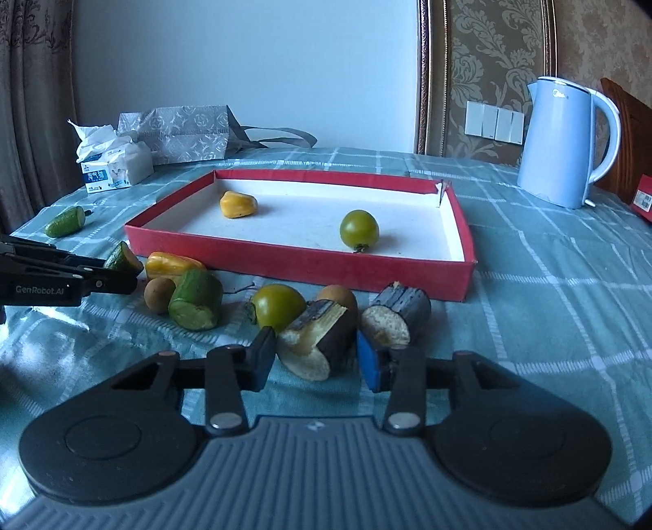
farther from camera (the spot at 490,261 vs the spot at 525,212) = The spot at 525,212
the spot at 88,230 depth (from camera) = 0.34 metres
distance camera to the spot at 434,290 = 0.21 metres
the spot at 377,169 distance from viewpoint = 0.50 metres
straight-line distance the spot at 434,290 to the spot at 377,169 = 0.35 metres
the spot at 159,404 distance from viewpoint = 0.06 metres
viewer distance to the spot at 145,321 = 0.19 metres
